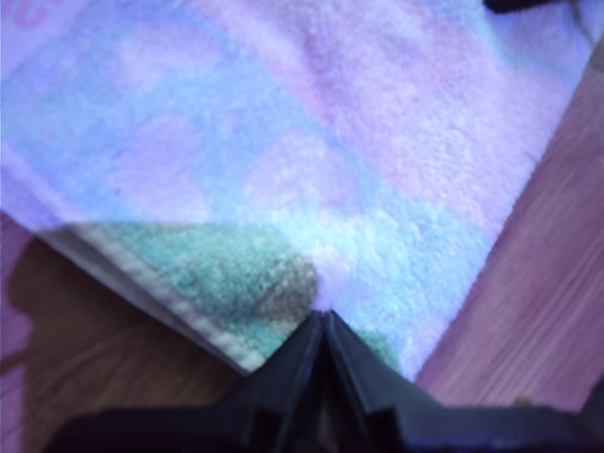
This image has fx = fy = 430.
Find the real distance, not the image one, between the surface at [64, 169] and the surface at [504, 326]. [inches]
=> 6.0
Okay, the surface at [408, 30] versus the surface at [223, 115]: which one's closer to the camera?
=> surface at [223, 115]
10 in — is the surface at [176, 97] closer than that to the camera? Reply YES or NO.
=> YES
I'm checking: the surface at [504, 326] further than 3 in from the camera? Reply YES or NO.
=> YES
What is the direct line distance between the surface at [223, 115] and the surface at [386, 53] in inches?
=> 2.8
